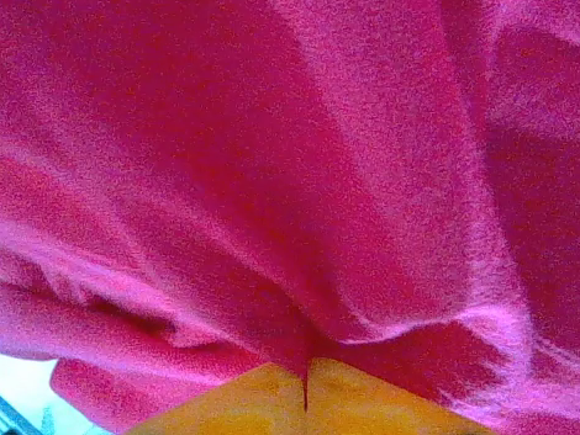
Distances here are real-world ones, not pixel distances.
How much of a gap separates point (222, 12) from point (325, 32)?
0.069 feet

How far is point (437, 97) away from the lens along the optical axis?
0.250 ft

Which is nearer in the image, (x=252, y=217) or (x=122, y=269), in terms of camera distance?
(x=252, y=217)

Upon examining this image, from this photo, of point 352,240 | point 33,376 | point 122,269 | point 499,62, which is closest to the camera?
point 499,62

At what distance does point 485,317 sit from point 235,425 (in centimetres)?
4.9

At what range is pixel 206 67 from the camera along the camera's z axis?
0.304 feet

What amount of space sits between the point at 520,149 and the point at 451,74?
17 millimetres

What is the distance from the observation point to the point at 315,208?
0.312 ft

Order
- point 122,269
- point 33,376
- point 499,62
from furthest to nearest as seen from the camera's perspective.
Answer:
point 33,376, point 122,269, point 499,62

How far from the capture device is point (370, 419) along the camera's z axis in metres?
0.071

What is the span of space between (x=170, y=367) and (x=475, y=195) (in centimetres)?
9.5

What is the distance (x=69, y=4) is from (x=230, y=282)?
65mm

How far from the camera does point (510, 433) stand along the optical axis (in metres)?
0.106

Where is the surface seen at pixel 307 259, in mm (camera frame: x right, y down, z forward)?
(4, 8, 98)

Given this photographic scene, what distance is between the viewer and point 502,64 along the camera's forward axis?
7.2cm

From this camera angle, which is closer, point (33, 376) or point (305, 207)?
point (305, 207)

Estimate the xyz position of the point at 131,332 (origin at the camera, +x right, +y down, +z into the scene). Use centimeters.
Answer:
(-4.5, 3.3, 14.1)

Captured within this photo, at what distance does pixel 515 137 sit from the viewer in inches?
3.05

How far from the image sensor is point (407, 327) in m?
0.095

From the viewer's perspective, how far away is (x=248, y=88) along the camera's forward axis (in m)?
0.091

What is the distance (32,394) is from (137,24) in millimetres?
386

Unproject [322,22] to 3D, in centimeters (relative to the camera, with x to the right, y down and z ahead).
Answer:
(0.5, -3.1, 7.6)

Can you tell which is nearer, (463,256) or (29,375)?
(463,256)
